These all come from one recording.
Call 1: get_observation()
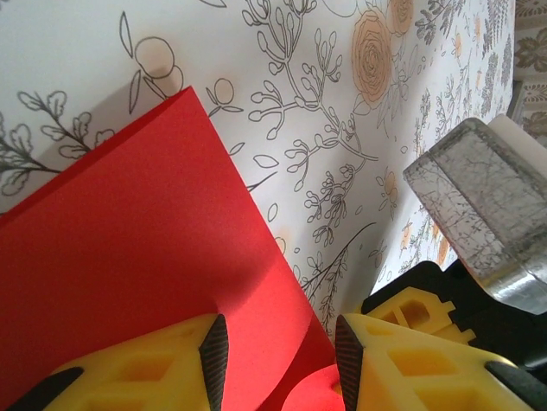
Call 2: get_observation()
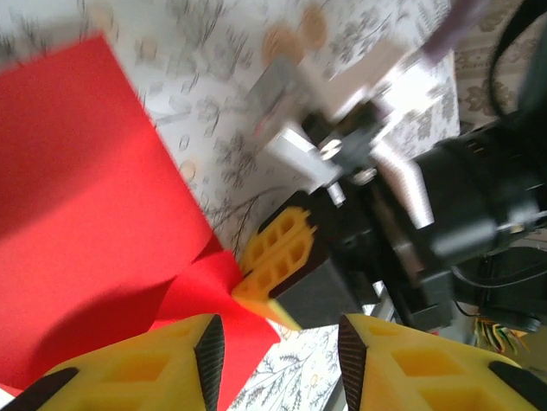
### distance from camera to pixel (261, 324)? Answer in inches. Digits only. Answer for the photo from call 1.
4.3

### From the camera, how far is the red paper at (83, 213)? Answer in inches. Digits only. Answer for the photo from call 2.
5.1

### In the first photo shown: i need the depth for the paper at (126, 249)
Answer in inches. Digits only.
2.9

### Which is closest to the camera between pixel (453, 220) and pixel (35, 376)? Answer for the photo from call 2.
pixel (35, 376)

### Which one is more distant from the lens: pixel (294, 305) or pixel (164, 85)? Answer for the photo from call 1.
pixel (294, 305)

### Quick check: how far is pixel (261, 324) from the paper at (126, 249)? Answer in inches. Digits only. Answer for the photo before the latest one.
2.2

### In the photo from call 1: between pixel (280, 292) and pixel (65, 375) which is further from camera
pixel (280, 292)

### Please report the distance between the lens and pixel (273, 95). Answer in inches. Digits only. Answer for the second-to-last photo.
4.1

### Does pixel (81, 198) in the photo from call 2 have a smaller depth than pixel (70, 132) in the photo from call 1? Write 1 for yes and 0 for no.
0

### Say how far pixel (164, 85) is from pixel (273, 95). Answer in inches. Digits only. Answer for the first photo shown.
1.5

